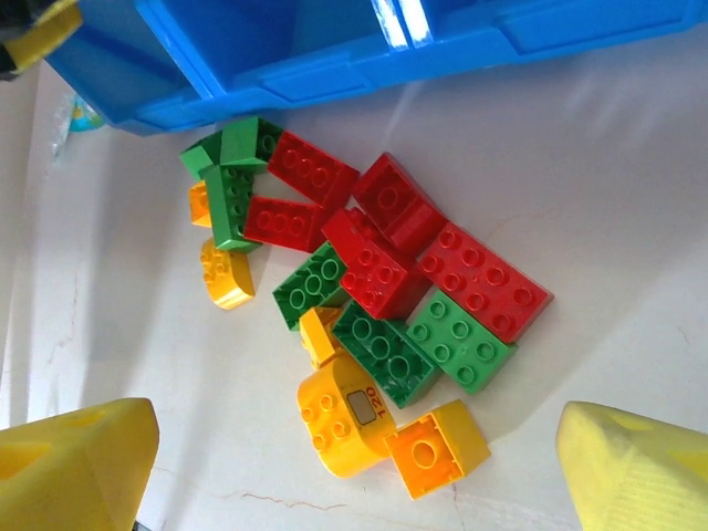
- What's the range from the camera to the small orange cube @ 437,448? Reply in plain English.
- Measured from the camera, the small orange cube @ 437,448 is 0.203 m away.
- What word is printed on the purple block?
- No purple block; a yellow one shows 120
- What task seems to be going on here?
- Sorting or picking up toy bricks
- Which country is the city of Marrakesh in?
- Marrakesh is in Morocco.
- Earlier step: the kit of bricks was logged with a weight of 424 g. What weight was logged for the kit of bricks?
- The kit of bricks was logged at 424 g.
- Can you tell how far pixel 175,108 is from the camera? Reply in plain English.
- The camera sees pixel 175,108 at a depth of 0.338 m.
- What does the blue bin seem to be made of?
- Plastic
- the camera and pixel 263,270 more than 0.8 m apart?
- no
